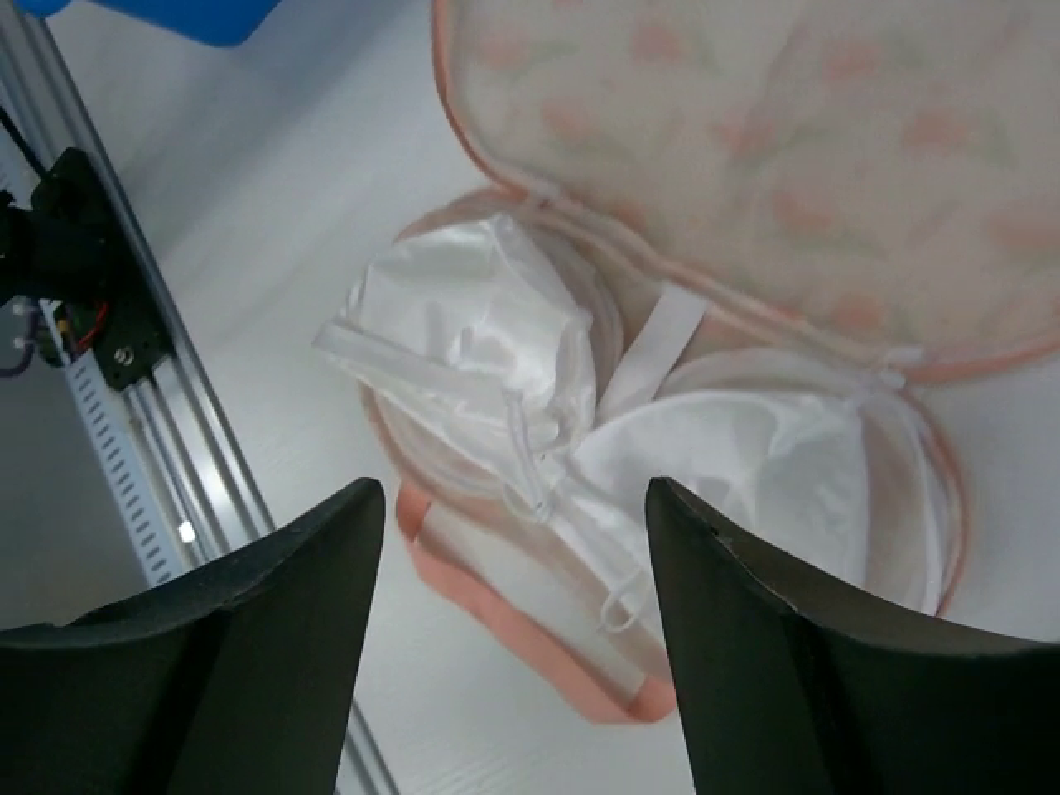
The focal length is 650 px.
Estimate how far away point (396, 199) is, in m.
0.397
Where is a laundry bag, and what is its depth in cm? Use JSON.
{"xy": [764, 222], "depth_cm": 30.8}
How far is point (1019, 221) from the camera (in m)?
0.265
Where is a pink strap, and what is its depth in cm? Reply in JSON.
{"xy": [514, 628], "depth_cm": 36.6}
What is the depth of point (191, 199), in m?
0.474
